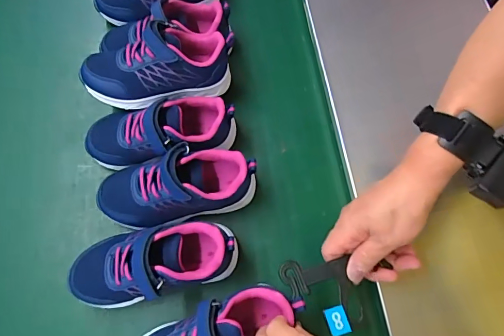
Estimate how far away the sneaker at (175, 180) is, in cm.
42.2
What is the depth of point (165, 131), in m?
0.412
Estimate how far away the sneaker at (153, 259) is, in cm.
38.9
